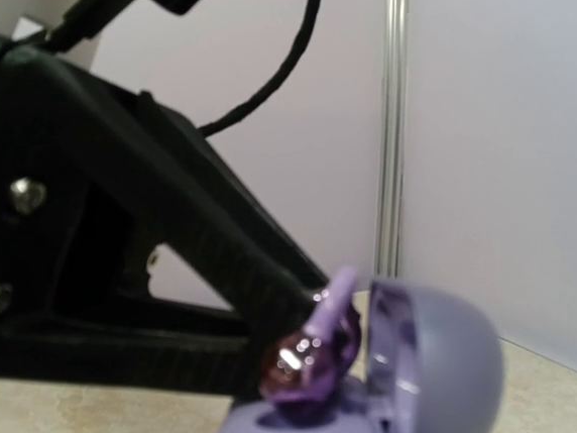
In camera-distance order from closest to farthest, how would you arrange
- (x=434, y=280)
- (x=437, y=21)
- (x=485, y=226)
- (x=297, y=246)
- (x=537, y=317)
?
(x=297, y=246)
(x=537, y=317)
(x=485, y=226)
(x=437, y=21)
(x=434, y=280)

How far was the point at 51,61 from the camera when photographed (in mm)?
85

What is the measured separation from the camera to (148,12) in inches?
27.79

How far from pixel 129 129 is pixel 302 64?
78.7 centimetres

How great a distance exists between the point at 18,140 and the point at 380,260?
0.936m

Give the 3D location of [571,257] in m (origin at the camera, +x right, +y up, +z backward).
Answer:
(0.382, -0.055, -0.642)

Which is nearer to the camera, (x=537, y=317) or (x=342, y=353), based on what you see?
(x=342, y=353)

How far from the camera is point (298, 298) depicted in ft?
0.291

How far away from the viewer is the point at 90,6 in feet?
0.376

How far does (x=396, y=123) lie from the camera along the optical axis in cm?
93.1

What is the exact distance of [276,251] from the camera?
4.64 inches

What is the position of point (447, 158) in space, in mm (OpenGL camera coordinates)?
(267, 97, -843)

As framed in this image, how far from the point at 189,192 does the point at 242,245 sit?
0.013 meters

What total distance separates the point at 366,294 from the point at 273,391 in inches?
32.73

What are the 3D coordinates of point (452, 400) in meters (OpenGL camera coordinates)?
(0.019, -0.022, -0.057)

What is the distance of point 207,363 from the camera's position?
0.293 feet

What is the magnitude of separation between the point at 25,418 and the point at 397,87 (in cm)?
78.4

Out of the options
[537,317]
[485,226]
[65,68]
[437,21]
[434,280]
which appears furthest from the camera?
[434,280]

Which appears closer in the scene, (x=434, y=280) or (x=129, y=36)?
(x=129, y=36)

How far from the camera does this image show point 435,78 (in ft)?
2.788

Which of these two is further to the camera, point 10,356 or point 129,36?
point 129,36

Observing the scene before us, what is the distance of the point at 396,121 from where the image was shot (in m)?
0.931

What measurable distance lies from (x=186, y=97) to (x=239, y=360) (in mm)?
713
